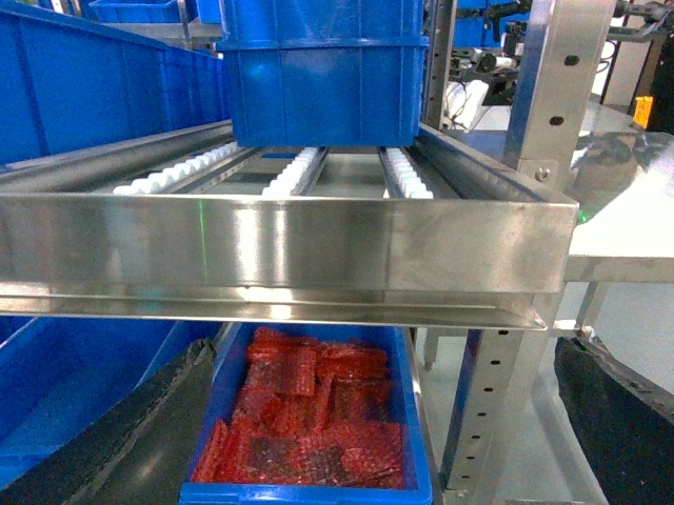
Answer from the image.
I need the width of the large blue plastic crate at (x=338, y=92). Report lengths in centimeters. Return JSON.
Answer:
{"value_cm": 16.4}
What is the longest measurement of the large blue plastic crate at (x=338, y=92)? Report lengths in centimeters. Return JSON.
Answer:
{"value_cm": 33.3}
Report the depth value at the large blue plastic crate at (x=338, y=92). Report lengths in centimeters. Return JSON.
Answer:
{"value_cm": 71.6}
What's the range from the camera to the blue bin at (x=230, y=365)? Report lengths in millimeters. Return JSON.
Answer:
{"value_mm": 813}
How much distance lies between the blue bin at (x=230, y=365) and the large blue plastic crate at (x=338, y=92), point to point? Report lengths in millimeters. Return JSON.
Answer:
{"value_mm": 542}
